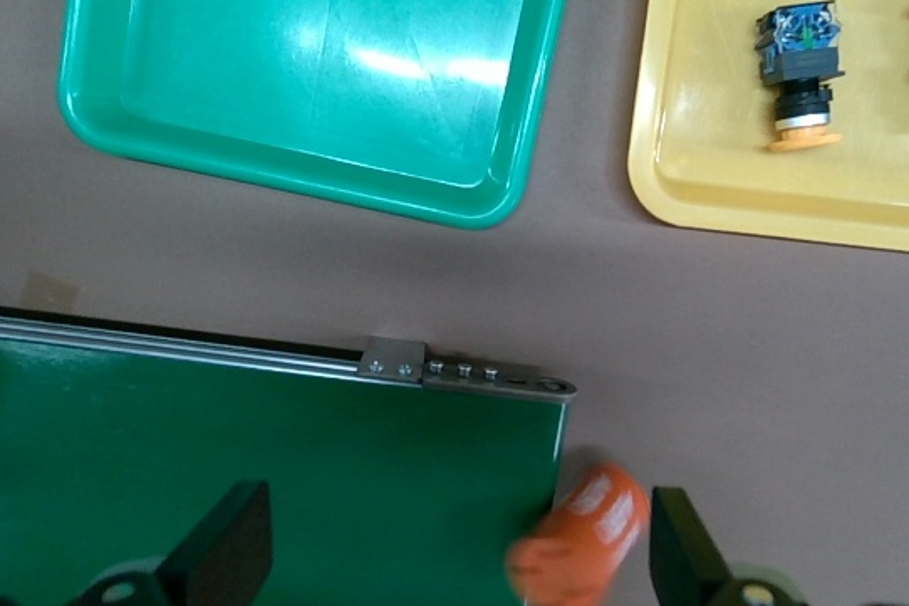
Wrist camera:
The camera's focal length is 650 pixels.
fingertips to the green tray near (x=321, y=31), forward component along the tool axis only? Still 22.2 cm.
Find the gripper displacement, left-right and up-down in the camera view, that aligns it with the green tray near (x=321, y=31). Move 9.3 cm left and 16.8 cm up to align with the green tray near (x=321, y=31).
